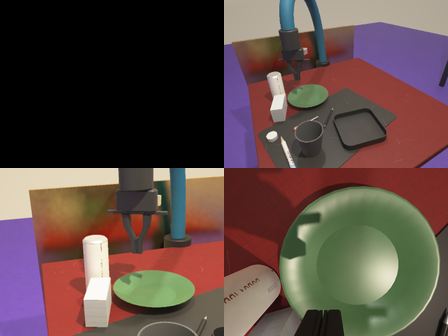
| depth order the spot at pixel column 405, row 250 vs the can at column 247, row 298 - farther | The spot at pixel column 405, row 250. |
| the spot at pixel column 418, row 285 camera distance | 17.8 cm. |
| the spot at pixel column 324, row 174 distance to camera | 17.8 cm. |
